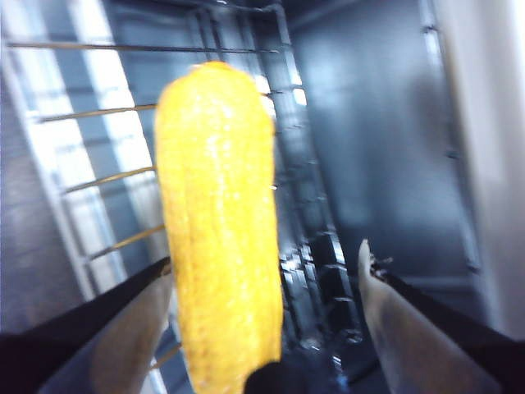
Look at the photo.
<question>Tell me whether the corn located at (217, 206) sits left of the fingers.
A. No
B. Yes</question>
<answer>B</answer>
